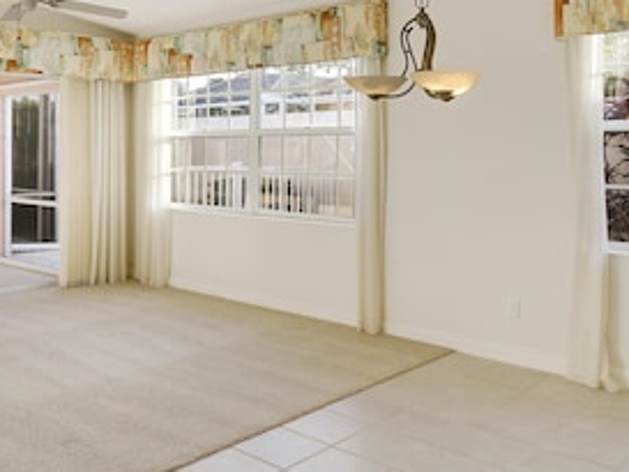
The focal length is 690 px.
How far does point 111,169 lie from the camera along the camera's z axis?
659cm

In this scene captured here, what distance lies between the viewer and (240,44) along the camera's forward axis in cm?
559

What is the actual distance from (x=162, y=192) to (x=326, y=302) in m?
2.11

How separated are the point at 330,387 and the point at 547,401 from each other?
1.15m

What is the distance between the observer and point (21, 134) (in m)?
7.57

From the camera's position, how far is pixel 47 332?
4885mm

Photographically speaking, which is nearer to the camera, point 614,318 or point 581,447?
point 581,447

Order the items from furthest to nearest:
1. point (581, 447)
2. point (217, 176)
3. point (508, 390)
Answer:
point (217, 176) → point (508, 390) → point (581, 447)

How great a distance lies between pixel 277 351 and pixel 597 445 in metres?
1.99

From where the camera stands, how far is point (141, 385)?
12.8ft

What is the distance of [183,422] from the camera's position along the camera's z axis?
136 inches

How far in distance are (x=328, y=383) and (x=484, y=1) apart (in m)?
2.58

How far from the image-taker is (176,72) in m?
6.13

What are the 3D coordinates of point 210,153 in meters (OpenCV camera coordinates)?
(-0.99, -0.79, 6.32)

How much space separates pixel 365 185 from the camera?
505 centimetres

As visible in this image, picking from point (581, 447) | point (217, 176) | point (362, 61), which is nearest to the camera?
point (581, 447)

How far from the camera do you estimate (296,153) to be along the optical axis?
224 inches

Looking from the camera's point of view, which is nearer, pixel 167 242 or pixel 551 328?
pixel 551 328

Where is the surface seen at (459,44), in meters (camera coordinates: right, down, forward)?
(0.94, -1.27, 4.51)

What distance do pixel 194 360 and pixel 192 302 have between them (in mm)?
1572

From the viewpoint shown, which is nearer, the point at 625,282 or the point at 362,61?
the point at 625,282

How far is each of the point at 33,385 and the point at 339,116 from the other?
296 cm

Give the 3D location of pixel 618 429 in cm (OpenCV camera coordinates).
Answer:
(144, 91, 361)
